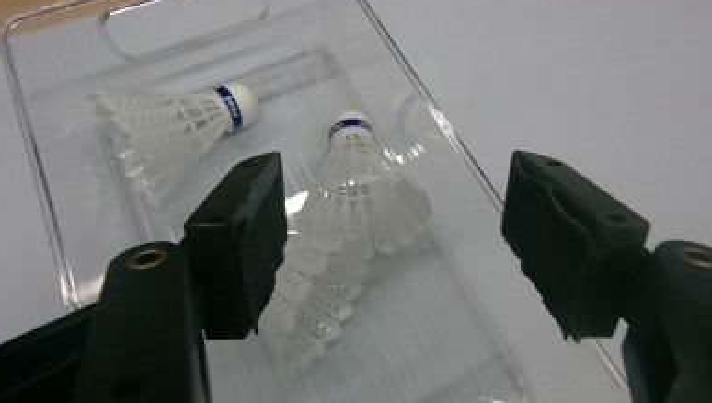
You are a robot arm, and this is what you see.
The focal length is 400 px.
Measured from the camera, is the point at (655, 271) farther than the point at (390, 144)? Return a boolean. False
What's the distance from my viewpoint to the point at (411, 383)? 20.0 centimetres.
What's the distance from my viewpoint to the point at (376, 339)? 20.7 centimetres.
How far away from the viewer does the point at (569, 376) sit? 20.5 centimetres.
